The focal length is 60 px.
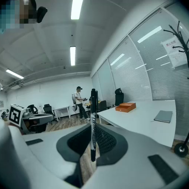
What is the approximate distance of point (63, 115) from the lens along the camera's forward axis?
133.15 inches

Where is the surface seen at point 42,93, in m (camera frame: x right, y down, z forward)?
(-3.675, -0.090, 3.054)

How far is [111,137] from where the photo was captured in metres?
0.062

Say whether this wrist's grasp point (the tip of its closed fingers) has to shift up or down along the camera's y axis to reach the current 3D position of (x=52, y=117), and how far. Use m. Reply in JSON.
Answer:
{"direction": "down", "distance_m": 0.041}

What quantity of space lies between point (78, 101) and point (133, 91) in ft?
7.203

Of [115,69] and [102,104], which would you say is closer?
[115,69]

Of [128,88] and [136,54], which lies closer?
[136,54]

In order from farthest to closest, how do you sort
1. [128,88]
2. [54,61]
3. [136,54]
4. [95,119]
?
[54,61], [128,88], [136,54], [95,119]

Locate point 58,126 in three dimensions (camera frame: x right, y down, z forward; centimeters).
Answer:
(-166.9, 149.6, 211.9)

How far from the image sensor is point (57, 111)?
10.712 feet

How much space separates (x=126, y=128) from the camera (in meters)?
0.398

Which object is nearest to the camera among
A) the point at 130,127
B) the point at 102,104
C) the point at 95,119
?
the point at 95,119

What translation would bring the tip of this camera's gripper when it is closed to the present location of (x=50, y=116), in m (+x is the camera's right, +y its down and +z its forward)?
(-0.176, 0.038, 0.085)

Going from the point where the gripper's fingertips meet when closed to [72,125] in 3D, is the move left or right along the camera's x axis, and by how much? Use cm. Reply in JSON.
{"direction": "left", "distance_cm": 93.6}

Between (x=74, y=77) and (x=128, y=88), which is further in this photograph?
(x=74, y=77)

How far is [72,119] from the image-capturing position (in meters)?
2.871

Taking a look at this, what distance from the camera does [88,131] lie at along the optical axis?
3.60 inches

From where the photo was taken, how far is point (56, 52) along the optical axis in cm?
228.8

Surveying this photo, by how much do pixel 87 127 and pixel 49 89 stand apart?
4.443 metres

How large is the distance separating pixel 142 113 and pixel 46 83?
193.25 inches

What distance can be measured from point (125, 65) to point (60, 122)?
12.598 feet

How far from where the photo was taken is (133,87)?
1.238 metres

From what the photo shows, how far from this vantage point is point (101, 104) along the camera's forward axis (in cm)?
228.0

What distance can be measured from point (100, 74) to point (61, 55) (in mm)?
2590

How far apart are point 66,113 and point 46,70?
348.2 centimetres

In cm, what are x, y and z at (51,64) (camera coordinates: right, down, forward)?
(-294.9, -212.4, 304.5)

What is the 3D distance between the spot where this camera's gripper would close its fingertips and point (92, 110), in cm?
2.5
